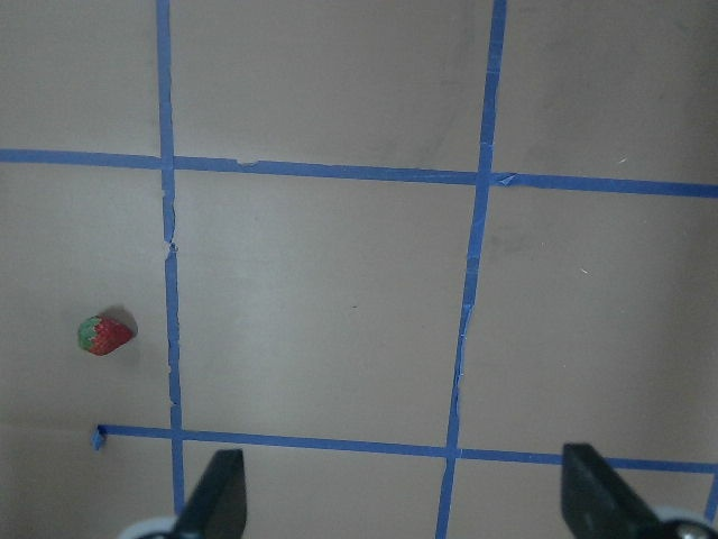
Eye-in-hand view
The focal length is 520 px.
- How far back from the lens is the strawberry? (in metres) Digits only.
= 0.408
